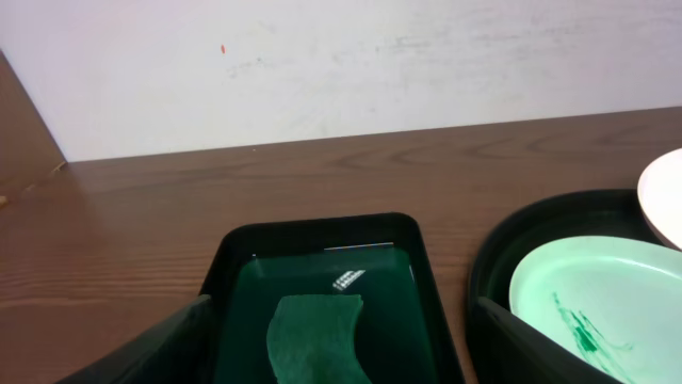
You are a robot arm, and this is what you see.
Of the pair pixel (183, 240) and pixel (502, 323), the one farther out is pixel (183, 240).
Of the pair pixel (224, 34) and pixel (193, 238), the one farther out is pixel (224, 34).
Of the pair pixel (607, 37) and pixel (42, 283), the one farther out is pixel (607, 37).
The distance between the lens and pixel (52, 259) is forty centimetres.
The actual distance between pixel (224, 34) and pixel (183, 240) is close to thirty-one centimetres.
